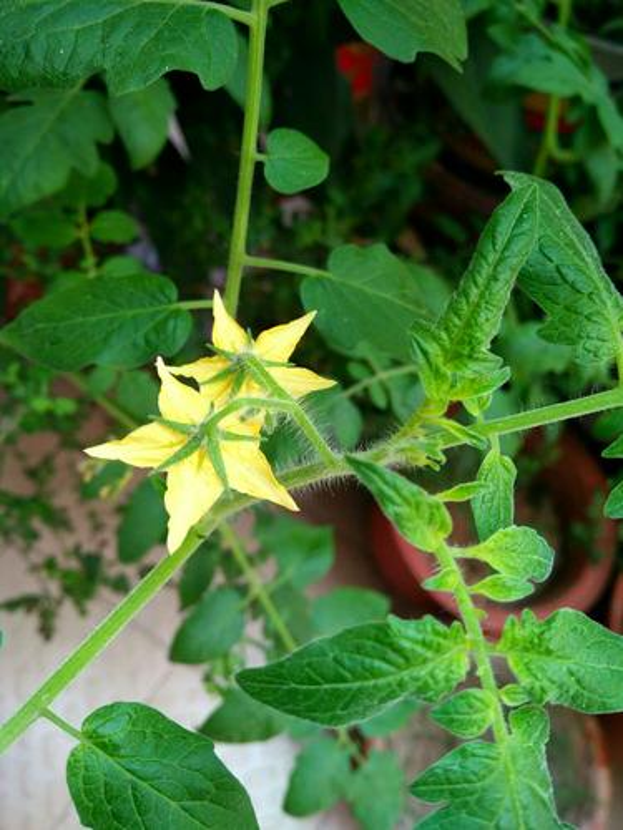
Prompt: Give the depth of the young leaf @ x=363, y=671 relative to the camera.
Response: 19.4 centimetres

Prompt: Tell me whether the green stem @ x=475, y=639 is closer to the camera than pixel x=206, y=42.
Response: yes

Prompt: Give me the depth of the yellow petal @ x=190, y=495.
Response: 20.3 centimetres

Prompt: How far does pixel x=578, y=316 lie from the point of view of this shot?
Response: 21.9 centimetres

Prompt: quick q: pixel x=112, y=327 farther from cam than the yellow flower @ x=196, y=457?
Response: yes

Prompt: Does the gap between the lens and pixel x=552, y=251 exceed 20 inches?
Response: no

